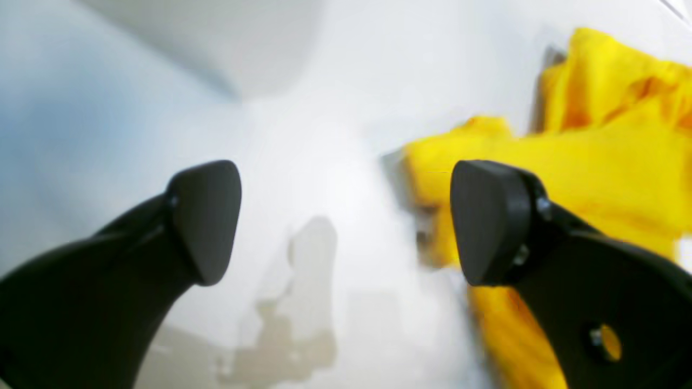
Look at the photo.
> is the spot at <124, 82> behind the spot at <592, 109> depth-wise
No
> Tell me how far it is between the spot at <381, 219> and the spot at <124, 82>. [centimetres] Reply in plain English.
My estimate is 19.0 cm.
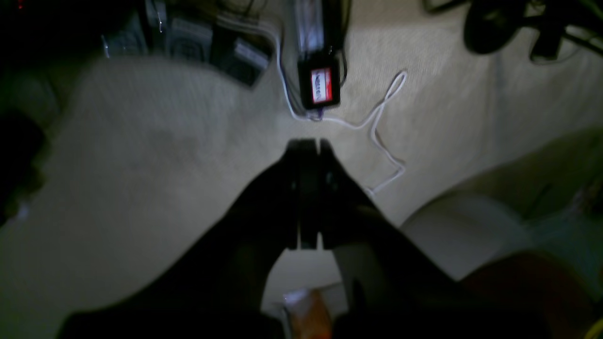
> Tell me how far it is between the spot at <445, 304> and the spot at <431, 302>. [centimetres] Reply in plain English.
My estimate is 0.3 cm.
